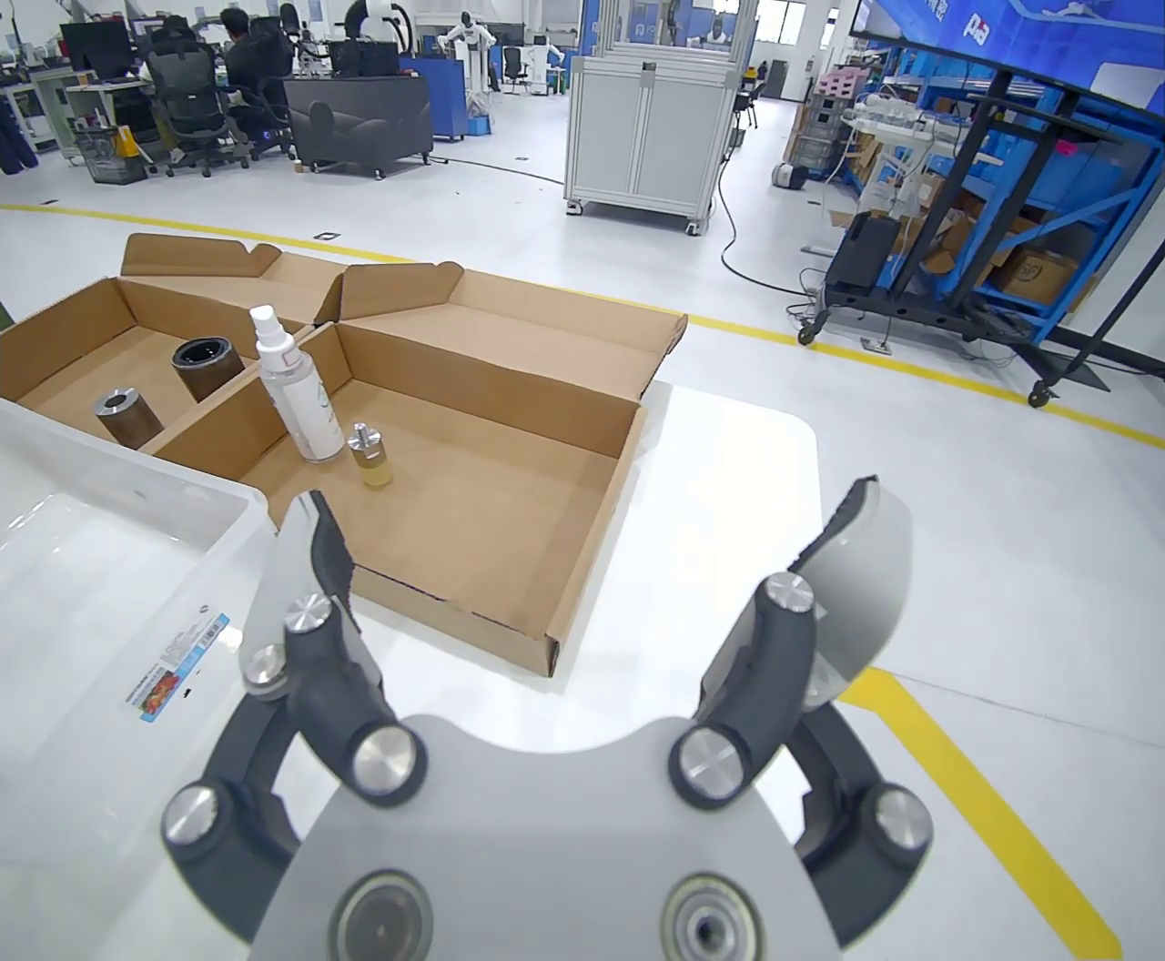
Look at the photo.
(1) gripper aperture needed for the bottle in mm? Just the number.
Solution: 41
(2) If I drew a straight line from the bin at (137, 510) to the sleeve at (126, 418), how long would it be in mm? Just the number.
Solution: 96
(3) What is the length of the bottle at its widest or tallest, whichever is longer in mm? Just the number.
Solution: 137
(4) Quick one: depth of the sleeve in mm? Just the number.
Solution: 360
